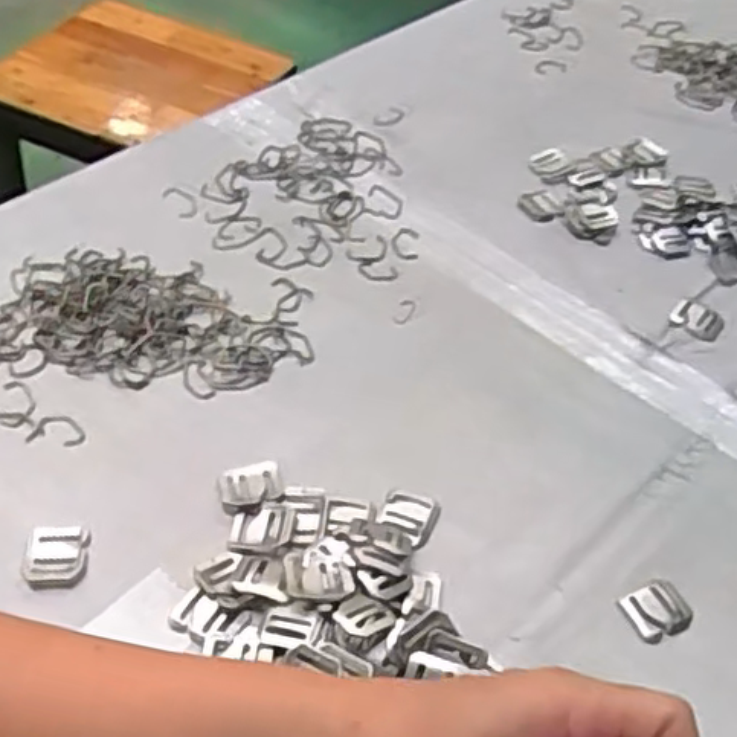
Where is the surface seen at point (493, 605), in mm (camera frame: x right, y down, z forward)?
(67, 126, 482)

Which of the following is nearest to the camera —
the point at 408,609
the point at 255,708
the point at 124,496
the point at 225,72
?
the point at 255,708

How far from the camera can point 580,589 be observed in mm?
489

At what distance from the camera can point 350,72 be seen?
0.872 metres

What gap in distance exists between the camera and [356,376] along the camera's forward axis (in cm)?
59.2

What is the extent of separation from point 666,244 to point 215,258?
34.6 cm

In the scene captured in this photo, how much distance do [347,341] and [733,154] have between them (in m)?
0.420

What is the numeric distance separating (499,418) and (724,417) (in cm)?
15.2

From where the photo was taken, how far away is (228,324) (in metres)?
0.610

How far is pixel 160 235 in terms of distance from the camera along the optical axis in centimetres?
67.8

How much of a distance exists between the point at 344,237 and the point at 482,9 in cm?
42.6

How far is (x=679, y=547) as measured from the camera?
1.691ft

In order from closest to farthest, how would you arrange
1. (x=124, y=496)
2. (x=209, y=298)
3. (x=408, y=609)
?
(x=408, y=609)
(x=124, y=496)
(x=209, y=298)

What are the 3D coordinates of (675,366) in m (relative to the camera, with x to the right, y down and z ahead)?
(0.210, -0.001, 0.624)

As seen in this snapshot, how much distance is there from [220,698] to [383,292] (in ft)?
1.247

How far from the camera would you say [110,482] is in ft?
1.697

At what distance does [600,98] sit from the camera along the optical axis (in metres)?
0.862

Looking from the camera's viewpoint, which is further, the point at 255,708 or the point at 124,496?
the point at 124,496

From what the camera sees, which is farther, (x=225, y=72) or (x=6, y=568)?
(x=225, y=72)

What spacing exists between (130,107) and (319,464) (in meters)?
0.719

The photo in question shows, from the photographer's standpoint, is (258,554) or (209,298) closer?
(258,554)

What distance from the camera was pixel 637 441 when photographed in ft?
1.863

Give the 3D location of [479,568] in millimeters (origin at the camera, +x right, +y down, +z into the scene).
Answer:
(61, 110, 496)
